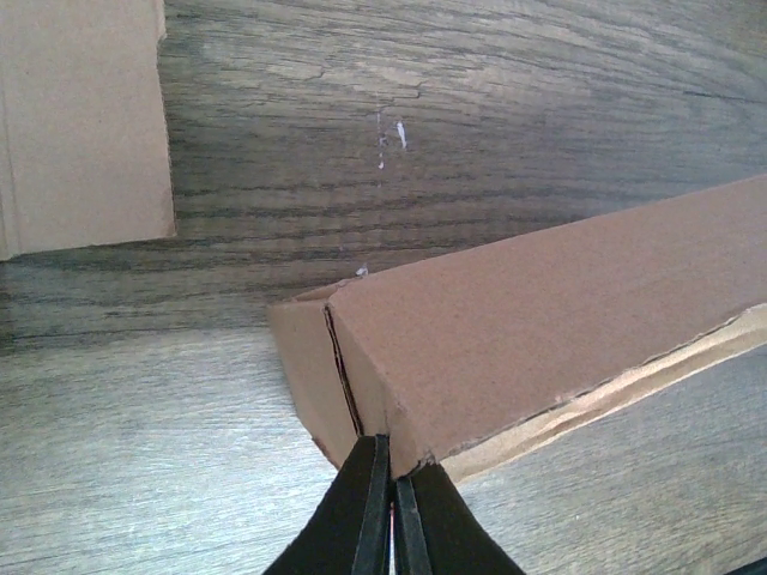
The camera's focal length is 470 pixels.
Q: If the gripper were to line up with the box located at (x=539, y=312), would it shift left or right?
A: Right.
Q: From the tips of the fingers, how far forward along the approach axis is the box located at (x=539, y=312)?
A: ~26 millimeters.
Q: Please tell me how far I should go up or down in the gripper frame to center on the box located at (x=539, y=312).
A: 21 millimeters up.
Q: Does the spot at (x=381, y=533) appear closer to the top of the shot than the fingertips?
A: No.
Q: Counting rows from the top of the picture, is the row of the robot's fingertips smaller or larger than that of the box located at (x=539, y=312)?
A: Larger.
